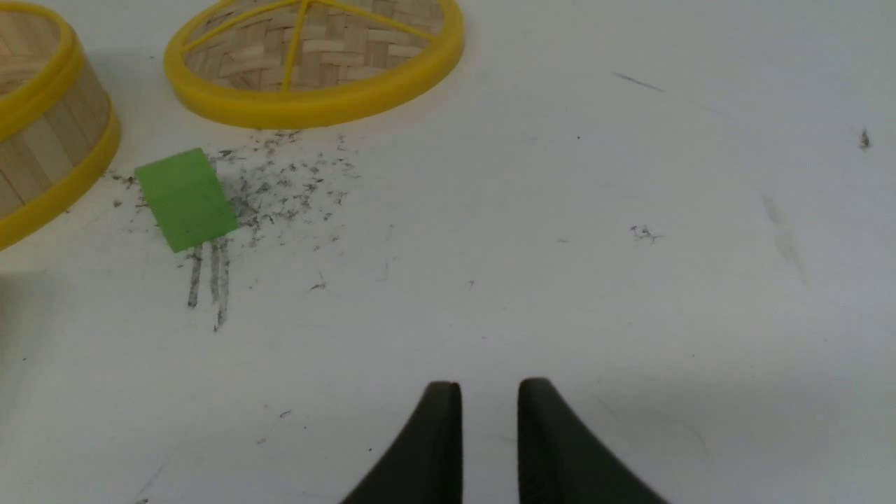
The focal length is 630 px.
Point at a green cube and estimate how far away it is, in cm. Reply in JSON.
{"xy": [182, 187], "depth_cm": 32.0}
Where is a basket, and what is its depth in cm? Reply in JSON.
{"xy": [281, 64], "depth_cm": 43.1}
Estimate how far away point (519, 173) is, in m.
0.367
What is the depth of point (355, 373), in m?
0.271
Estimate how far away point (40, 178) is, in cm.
35.5
